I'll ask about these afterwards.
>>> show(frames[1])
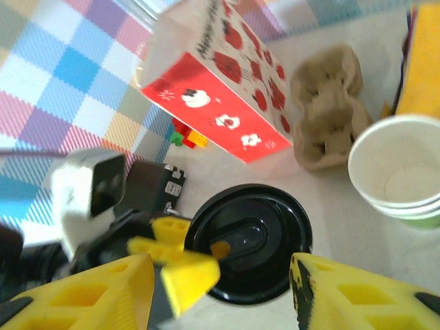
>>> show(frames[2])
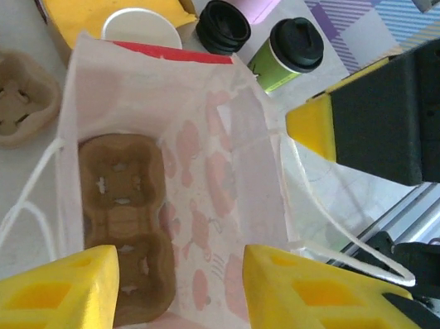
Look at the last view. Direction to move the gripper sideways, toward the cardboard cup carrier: left.
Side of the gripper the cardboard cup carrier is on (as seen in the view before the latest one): right
